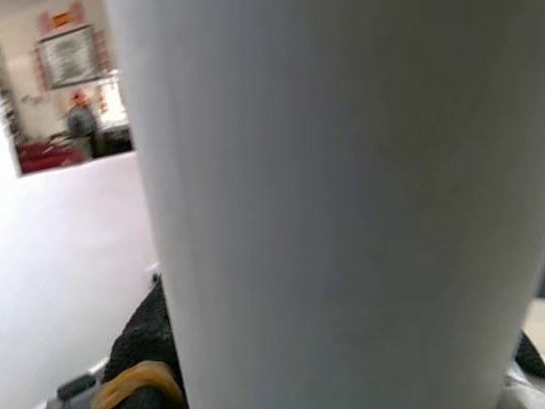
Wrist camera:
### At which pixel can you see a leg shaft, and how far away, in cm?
(x=349, y=211), 4.8 cm

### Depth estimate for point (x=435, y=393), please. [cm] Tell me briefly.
Roughly 6.1 cm from the viewpoint.

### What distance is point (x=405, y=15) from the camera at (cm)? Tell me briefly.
Around 4.2 cm.

